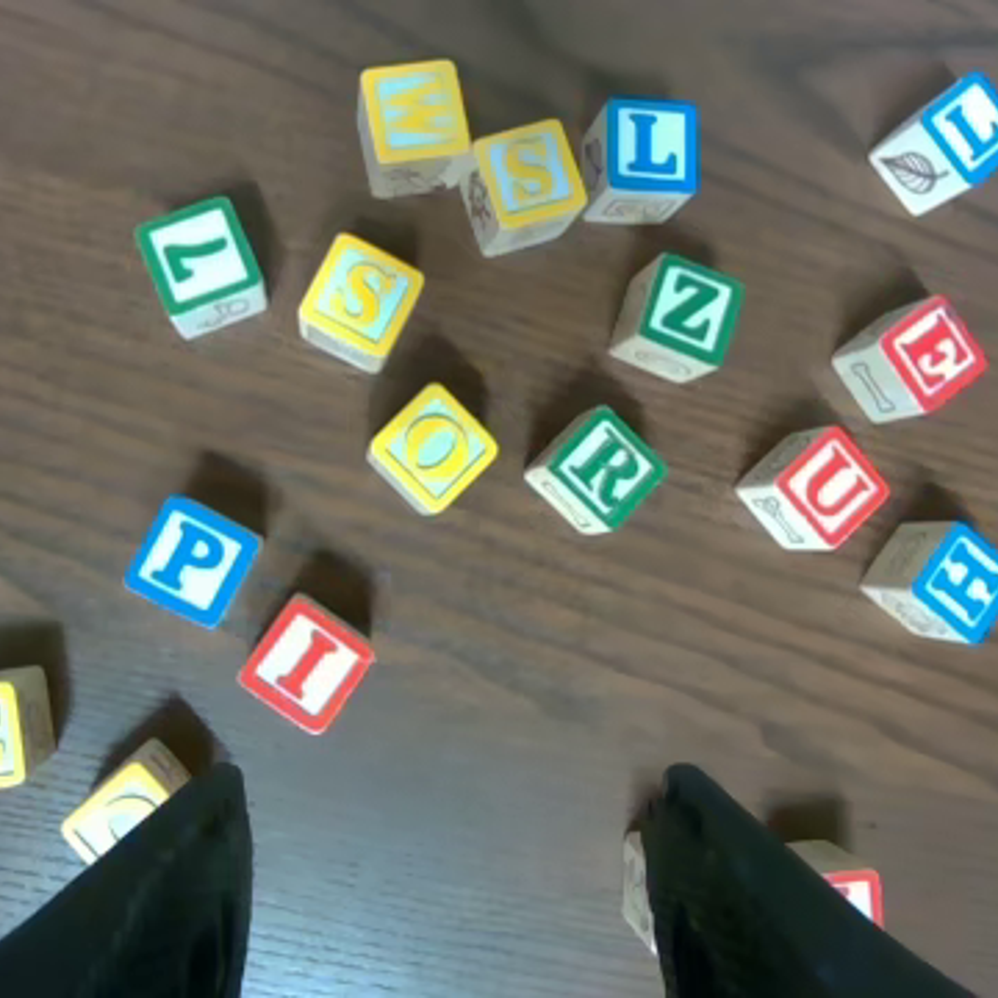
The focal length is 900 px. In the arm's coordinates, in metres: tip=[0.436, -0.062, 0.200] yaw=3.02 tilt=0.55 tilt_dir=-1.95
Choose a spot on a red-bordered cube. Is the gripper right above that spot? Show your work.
Red-bordered cube: pixel (309, 663)
Going straight down, the gripper lands at: (347, 655)
Offset right in the image ≈ -0.011 m
Offset up in the image ≈ -0.003 m
Image right, in the arm's axes = (cos(yaw), sin(yaw)) = (cos(3.02), sin(3.02)) = (-0.993, 0.121)
Image up, in the arm's axes = (-sin(yaw), cos(yaw)) = (-0.121, -0.993)
Move = offset right × image right + offset up × image up = -0.011 × (-0.993, 0.121) + (-0.003) × (-0.121, -0.993) = (0.011, 0.002) m
Target = tip + move = (0.436, -0.062) + (0.011, 0.002) = (0.447, -0.060) m
Distance to move = √(0.011² + 0.002²) = 0.011 m
Lined up (within 0.02 m)? 0.011 < 0.02, so yes
